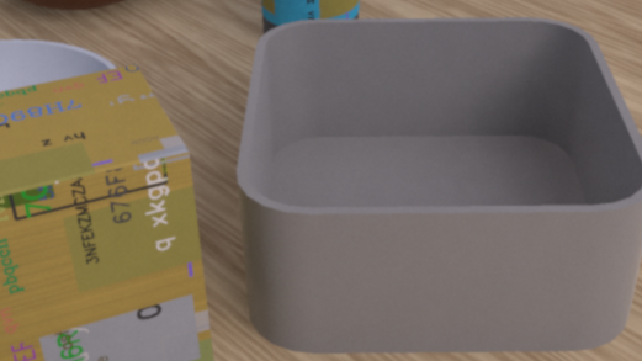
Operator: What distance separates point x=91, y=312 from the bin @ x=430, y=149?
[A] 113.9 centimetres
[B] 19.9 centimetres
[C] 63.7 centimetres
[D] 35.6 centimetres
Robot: B
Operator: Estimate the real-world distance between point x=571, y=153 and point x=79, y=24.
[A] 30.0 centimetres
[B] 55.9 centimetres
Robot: A
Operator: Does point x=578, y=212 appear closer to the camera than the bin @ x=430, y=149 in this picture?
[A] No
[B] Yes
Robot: B
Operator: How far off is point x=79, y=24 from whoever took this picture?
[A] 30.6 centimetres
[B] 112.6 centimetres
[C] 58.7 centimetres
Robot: C
